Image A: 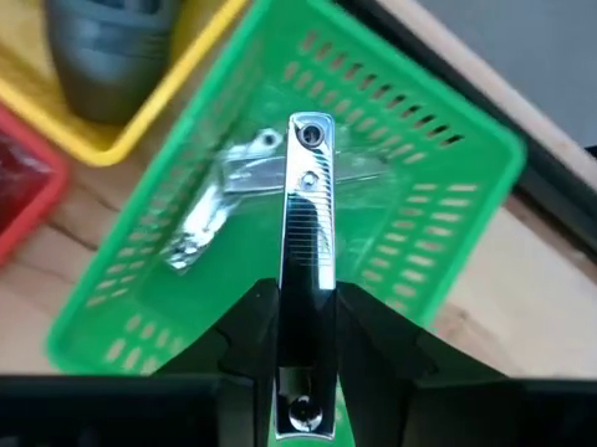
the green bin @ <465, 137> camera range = 0.169 meters.
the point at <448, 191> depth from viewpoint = 0.184 meters.
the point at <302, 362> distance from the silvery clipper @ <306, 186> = 0.043 meters.
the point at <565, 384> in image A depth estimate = 0.038 meters.
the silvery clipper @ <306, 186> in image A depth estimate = 0.102 meters.
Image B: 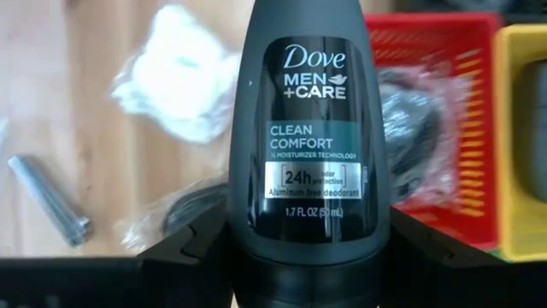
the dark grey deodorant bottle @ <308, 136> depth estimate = 0.071 meters.
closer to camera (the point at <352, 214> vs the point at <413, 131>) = The point at <352, 214>.
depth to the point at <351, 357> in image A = 0.086 meters.
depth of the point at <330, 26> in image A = 0.148 meters.
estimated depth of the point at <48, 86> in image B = 0.211 meters.
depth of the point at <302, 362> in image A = 0.097 meters.
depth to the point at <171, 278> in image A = 0.186 meters.
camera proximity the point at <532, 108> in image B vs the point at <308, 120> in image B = The point at <308, 120> in image B.
